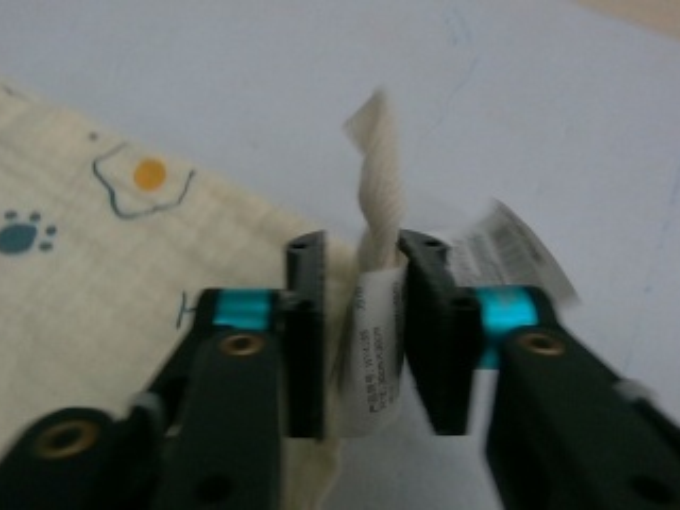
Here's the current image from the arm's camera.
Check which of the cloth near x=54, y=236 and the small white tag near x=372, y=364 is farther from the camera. The farther one is the cloth.
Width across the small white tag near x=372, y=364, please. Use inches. Approximately 0.4 in.
